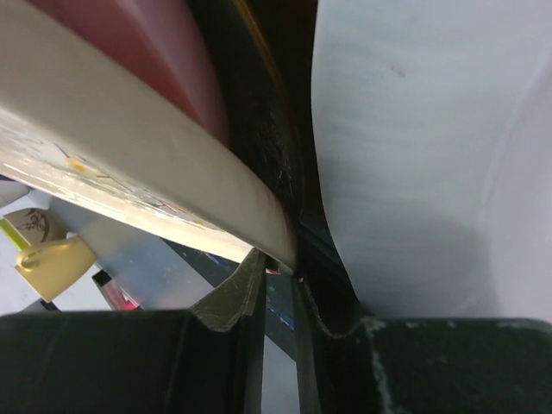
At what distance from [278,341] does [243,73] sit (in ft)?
0.677

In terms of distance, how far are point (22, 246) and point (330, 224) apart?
0.707 metres

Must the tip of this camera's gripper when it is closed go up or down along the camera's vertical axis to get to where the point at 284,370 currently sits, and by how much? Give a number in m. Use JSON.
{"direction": "down", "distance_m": 0.118}

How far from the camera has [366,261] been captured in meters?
0.081

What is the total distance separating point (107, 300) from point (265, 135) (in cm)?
73.1

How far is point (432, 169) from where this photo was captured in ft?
0.199

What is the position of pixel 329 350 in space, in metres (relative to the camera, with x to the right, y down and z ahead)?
(0.006, 0.019, 0.048)

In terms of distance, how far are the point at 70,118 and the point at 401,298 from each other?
0.259ft

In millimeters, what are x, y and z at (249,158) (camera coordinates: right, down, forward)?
(-13, -21, 131)

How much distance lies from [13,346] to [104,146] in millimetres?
38

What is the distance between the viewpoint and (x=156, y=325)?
3.3cm

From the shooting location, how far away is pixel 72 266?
23.06 inches

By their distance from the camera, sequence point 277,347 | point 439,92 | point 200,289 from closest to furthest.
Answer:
1. point 439,92
2. point 277,347
3. point 200,289

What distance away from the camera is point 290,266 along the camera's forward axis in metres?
0.119

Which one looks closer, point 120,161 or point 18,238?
point 120,161

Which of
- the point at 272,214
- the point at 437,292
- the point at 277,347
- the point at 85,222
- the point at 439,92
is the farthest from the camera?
the point at 85,222

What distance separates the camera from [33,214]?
62.2 cm

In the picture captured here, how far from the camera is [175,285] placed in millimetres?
363

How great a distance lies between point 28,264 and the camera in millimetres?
542

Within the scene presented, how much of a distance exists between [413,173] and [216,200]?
4.4 centimetres

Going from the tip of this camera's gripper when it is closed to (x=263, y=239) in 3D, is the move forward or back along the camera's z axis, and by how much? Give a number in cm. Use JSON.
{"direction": "back", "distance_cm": 4.9}

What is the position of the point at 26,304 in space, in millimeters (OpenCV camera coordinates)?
(-1564, 564, 2042)

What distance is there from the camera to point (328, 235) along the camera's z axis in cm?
14.7

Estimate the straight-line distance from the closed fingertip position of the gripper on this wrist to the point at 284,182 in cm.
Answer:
3.5

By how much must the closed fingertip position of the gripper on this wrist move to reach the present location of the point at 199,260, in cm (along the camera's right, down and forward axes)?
(-6.3, 2.0, 11.3)

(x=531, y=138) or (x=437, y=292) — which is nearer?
(x=531, y=138)

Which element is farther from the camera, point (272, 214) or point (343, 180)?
point (272, 214)
